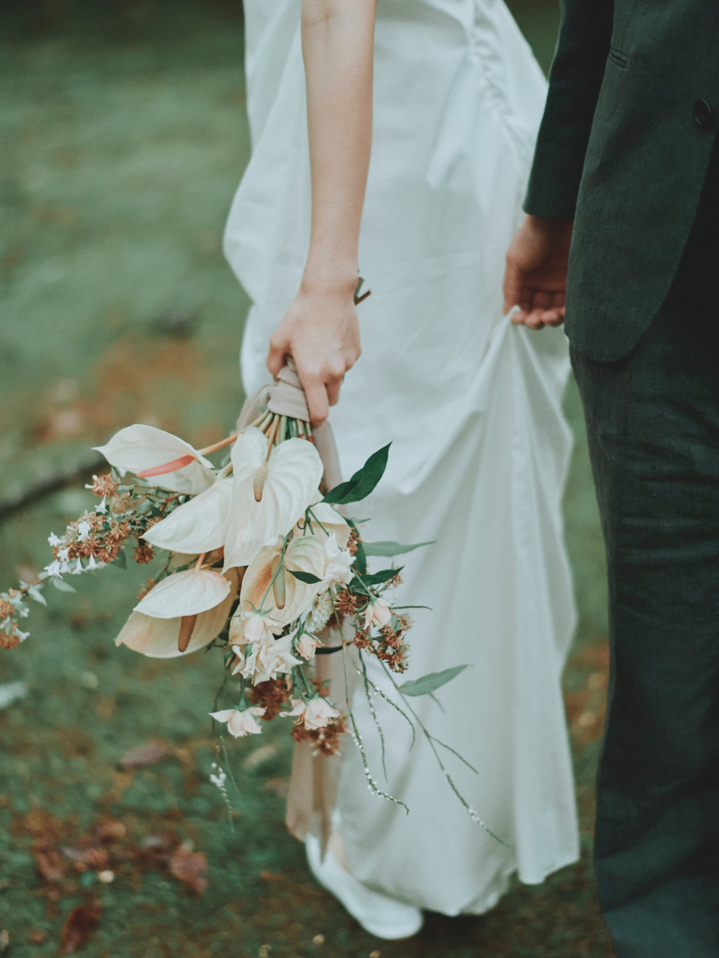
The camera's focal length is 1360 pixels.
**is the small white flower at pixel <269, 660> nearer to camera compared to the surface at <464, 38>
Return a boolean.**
true

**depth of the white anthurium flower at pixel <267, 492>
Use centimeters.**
about 126.8 cm

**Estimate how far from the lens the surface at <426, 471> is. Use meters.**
about 1.631 m

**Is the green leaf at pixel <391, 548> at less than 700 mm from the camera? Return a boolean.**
false

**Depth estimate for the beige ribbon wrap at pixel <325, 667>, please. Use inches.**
about 56.7 in

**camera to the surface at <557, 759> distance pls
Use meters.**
about 1.755 m

